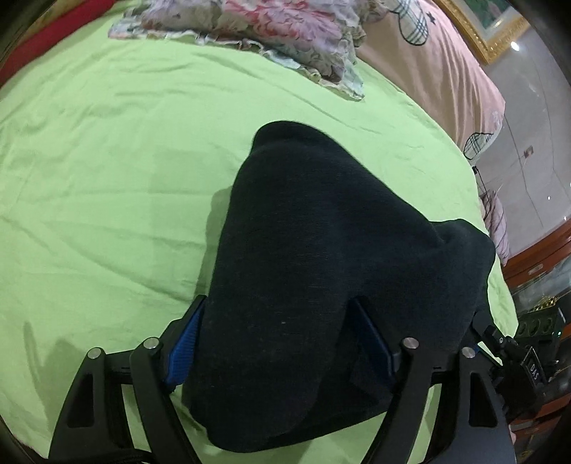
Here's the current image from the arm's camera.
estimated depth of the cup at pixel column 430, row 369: Not in this picture
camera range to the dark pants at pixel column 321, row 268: 9.7 centimeters
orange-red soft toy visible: No
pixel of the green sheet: column 106, row 178
